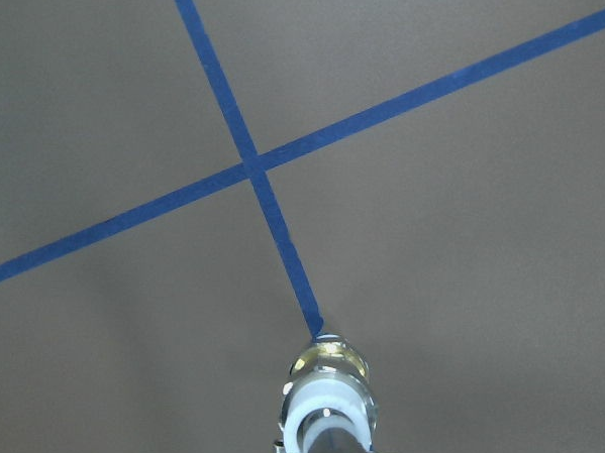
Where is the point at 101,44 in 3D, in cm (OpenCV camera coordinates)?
(-12.0, -10.9, 27.9)

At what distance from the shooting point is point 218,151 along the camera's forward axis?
10.77 inches

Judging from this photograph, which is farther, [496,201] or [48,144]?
[48,144]

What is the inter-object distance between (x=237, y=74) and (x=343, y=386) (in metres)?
0.182

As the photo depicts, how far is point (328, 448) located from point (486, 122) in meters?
0.195

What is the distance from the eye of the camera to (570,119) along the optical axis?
25.5 cm

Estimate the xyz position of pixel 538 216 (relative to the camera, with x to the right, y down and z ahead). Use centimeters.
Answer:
(13.0, -0.6, 25.7)

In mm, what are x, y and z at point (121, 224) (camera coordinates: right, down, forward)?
(-109, -1, 279)

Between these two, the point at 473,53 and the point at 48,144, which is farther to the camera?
the point at 48,144

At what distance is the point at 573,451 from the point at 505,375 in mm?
56

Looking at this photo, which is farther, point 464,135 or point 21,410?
point 21,410

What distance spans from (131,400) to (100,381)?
0.88 inches

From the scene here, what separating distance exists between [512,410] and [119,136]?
10.90 inches

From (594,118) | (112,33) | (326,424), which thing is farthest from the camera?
(112,33)

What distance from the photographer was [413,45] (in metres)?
0.261

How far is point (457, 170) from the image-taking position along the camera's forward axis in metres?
0.261

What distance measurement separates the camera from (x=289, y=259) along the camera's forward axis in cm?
27.1

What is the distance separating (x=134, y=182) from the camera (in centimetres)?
27.9

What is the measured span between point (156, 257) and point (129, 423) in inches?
4.05

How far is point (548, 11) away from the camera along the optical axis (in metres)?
0.254

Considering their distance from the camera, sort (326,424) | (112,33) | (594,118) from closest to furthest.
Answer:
(326,424) → (594,118) → (112,33)

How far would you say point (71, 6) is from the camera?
280 millimetres

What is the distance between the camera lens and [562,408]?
0.258m
